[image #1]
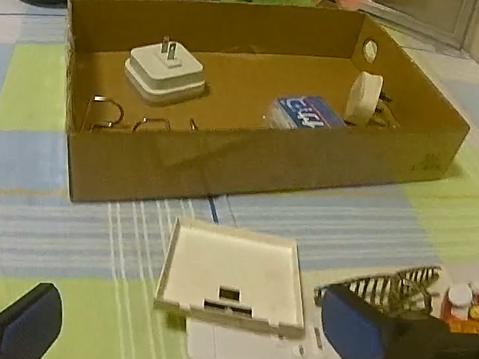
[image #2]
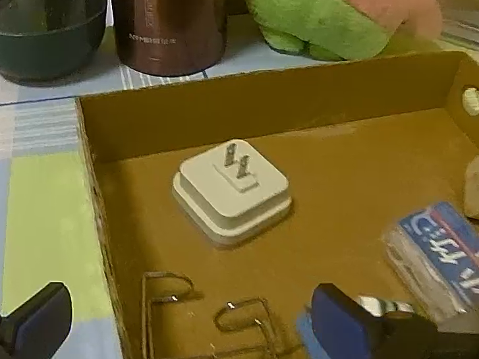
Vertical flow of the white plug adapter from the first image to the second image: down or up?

down

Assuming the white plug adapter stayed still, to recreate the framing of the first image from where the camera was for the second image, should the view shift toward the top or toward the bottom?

toward the bottom

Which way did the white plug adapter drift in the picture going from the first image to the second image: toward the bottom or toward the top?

toward the bottom

